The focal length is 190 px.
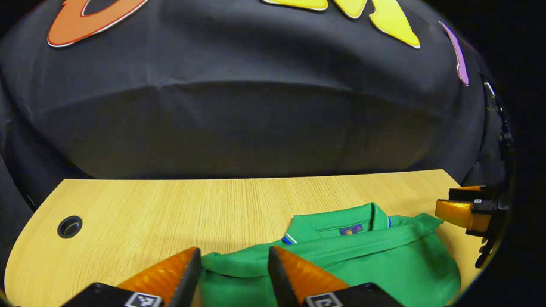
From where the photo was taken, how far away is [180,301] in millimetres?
59

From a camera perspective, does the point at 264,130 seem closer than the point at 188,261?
No

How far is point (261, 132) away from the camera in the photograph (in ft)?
0.928

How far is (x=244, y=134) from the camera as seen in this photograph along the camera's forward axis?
0.914ft

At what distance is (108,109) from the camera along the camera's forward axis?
0.203m

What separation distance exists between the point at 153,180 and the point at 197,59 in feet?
0.794

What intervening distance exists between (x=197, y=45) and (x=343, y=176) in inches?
13.56

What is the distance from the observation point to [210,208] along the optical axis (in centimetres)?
24.4

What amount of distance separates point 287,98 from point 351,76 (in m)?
0.118

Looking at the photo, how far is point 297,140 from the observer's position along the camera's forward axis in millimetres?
302

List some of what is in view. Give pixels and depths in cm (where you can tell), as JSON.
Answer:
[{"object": "table", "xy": [169, 213], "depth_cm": 22.3}, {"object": "folded green shirt", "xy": [372, 261]}]

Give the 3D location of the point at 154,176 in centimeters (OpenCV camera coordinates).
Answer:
(-20.5, 4.0, 28.2)

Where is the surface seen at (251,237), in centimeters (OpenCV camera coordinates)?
(-2.3, 11.4, 20.7)

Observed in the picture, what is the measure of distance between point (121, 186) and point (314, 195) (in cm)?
33.8

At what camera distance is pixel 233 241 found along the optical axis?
0.198 m

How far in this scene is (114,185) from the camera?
0.258 metres

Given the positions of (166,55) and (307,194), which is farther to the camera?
(307,194)

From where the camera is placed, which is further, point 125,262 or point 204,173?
point 204,173
